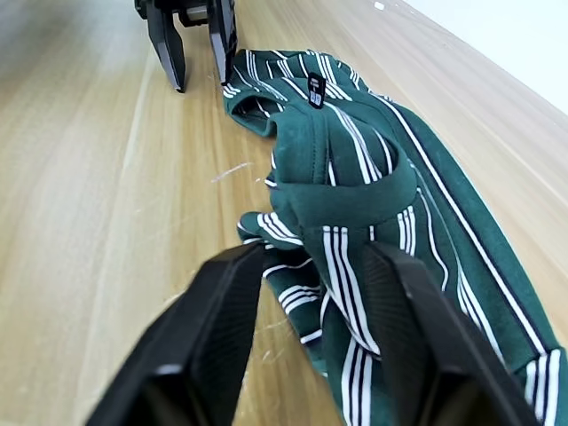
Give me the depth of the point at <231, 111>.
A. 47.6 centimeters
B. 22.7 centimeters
B

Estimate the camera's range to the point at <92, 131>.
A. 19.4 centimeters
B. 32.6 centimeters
A

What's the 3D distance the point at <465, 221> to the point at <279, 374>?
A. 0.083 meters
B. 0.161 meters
B

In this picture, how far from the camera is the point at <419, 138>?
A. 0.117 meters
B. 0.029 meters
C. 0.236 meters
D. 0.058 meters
C

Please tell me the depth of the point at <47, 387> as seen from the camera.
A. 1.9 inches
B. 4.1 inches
B

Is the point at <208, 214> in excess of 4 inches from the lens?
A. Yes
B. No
A

